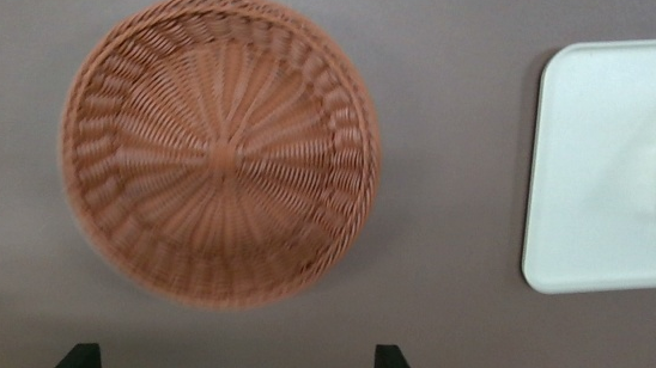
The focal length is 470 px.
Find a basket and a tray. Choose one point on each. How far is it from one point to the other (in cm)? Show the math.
Basket: at (219, 149), depth ≈ 46.3 cm
Tray: at (590, 167), depth ≈ 49.1 cm
Difference across the image ≈ 39.1 cm
Depth difference = 49.1 − 46.3 = 2.8 cm
Total distance = √(difference across the image² + depth difference²) = √(39.1² + 2.8²) = 39.2 cm
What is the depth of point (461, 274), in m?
0.52
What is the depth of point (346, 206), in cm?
45.1
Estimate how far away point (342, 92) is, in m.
0.42
